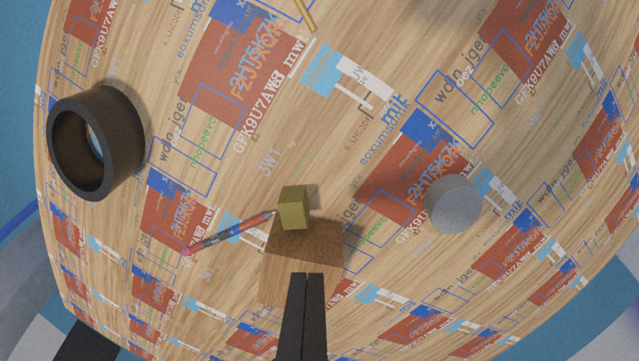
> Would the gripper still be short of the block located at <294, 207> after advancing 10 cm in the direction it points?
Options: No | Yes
No
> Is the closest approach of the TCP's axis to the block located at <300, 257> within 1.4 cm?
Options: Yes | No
No
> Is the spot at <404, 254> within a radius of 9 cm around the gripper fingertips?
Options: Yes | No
No
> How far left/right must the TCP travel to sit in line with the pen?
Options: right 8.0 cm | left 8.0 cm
left 8.0 cm
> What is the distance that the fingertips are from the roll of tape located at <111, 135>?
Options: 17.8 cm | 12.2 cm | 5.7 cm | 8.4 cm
17.8 cm
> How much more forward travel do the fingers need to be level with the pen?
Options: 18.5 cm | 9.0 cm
9.0 cm
